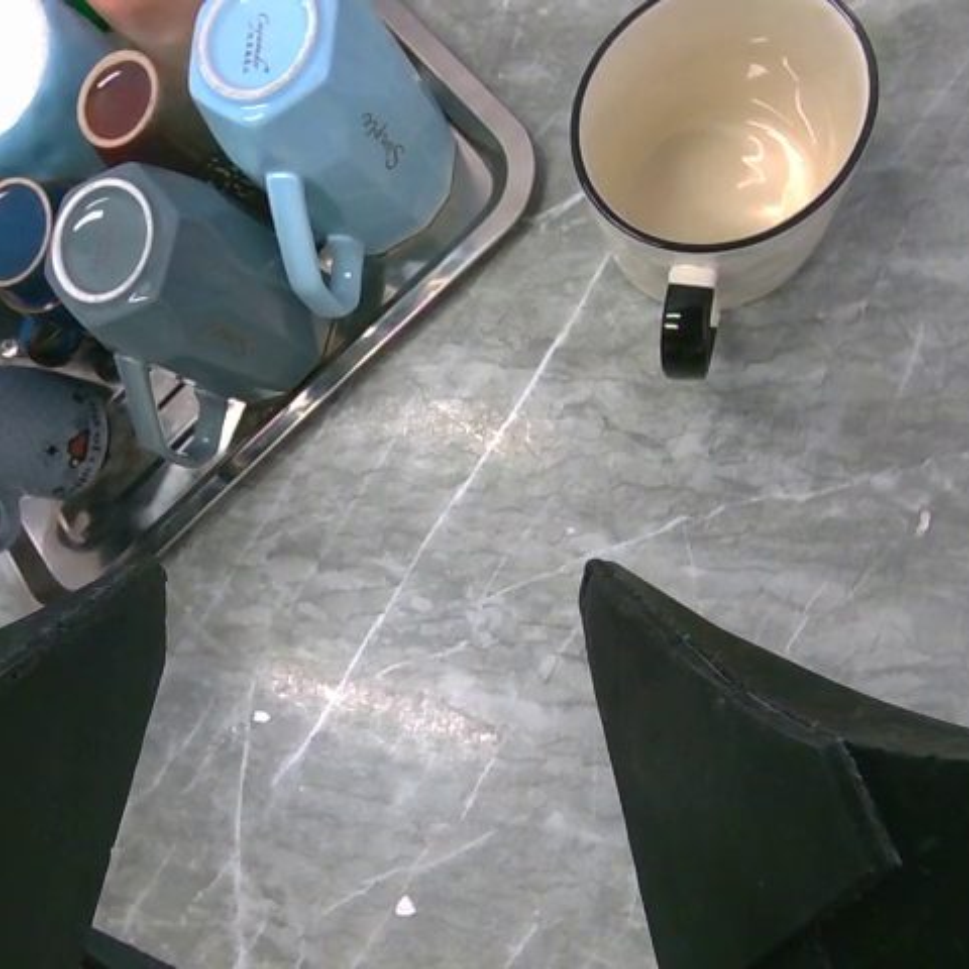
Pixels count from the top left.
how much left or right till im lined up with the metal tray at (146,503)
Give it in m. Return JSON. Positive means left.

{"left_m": 0.128}

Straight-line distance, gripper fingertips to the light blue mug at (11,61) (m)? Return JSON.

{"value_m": 0.326}

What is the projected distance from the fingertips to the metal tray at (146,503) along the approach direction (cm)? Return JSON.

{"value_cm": 17.2}

